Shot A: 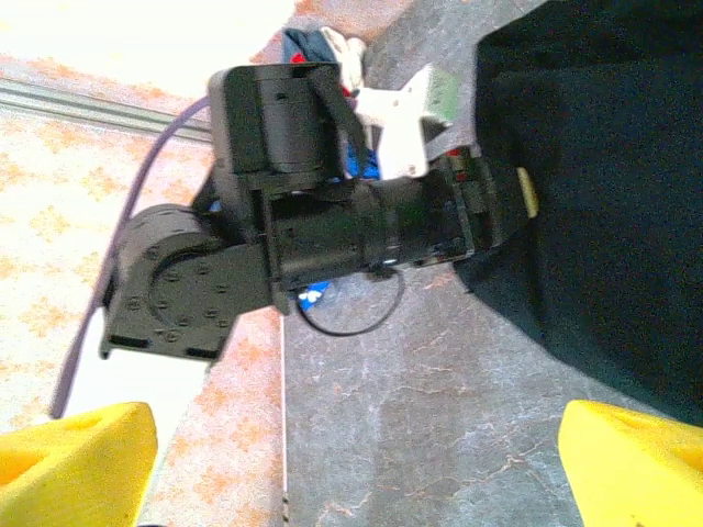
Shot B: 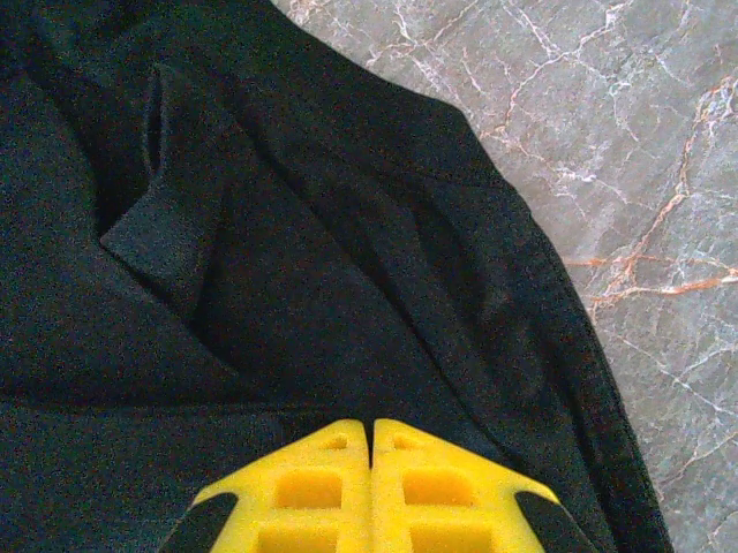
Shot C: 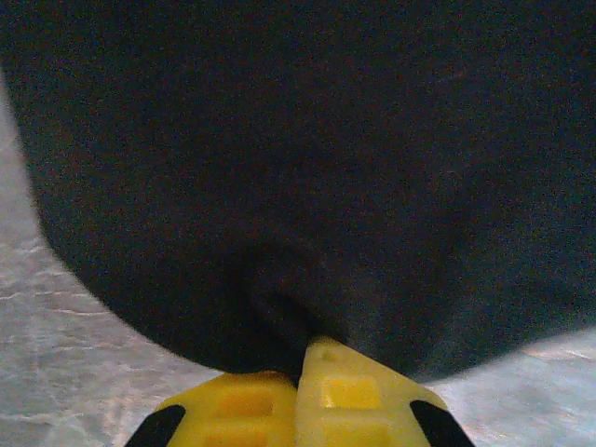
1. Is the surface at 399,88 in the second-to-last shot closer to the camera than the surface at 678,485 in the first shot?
No
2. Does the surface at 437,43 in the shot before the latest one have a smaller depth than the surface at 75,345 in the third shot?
No
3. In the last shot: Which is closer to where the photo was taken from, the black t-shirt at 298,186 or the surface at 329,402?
The surface at 329,402
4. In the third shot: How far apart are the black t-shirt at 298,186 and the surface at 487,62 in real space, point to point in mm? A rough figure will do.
~56 mm
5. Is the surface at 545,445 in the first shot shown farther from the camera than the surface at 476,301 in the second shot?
Yes
